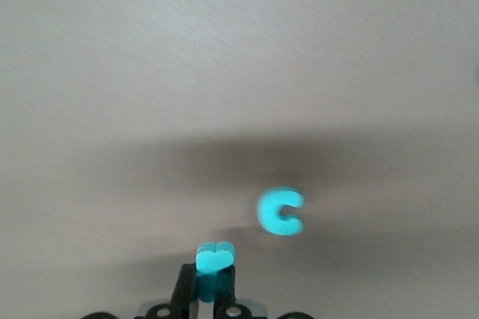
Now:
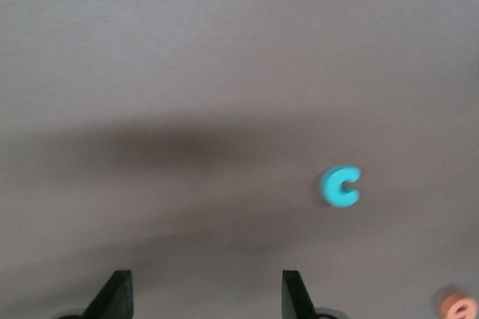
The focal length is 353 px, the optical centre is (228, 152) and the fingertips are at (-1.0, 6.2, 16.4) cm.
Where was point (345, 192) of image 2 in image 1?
[285, 219]
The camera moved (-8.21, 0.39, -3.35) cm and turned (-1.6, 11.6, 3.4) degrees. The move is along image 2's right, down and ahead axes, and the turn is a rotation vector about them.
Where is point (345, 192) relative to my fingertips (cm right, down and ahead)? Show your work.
Match in image 1: (285, 219)
Lens distortion: small
Corrected for the turn = (285, 219) rotated by (1.6, -11.6, -3.4) degrees = (216, 207)
Parallax in x = 216 − 345 = -129 px
Pixels from centre = 216 − 228 = -12 px
Depth = (focal length × move right − pixels from centre × move ahead) / parallax = (353 × (-8.21) − (-12) × (-3.35)) / (-129) = (-2898.13 − 40.2) / (-129) = -2938.33 / (-129) = 22.8 cm
Right of the camera = (x − centre x) × depth / focal length = (345 − 228) × 22.8 / 353 = 7.6 cm
Down from the camera = (y − centre y) × depth / focal length = (192 − 152) × 22.8 / 353 = 2.6 cm
Offset = (right, down, depth) − fingertips = (7.6, 2.6, 22.8) − (-1.0, 6.2, 16.4) = (8.6, -3.6, 6.4) cm
Would closing now pinch that exact spot? no
